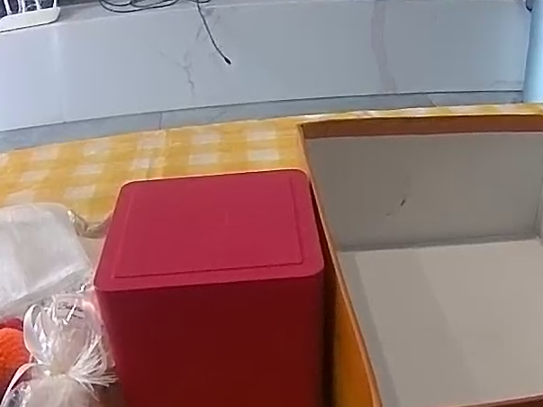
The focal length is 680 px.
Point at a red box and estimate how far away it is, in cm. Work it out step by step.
Location: (212, 267)
Endpoints: (103, 316), (324, 300)
Size in the image = sqrt((324 - 103)^2 + (316 - 300)^2) = 222 px
Actual size ≈ 11.2 cm
Depth = focal length * actual size / size in the image = 680 * 11.2 / 222 = 34.3 cm
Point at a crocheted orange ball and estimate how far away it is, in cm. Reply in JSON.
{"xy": [2, 353], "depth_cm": 36.9}
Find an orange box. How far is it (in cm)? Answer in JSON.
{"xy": [511, 292], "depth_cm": 50.8}
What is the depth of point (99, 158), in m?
0.707
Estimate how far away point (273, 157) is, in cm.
69.8
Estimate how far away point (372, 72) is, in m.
1.917
